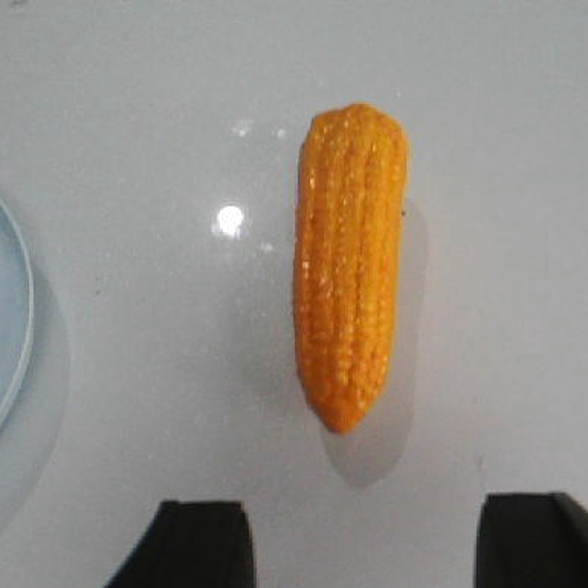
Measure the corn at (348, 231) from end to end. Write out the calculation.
True size ~ 13.7 cm
Endpoints: (336, 431), (357, 105)
Apparent size = sqrt((357 - 336)**2 + (431 - 105)**2) = 327 px
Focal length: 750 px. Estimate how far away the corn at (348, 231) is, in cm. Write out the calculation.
Distance from the camera = focal length * true size / apparent size = 750 * 13.7 / 327 = 31.4 cm
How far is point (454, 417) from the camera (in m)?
0.311
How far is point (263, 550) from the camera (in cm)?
29.4
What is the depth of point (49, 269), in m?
0.341
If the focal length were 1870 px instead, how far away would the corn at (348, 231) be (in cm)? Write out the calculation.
Distance from the camera = focal length * true size / apparent size = 1870 * 13.7 / 327 = 78.3 cm
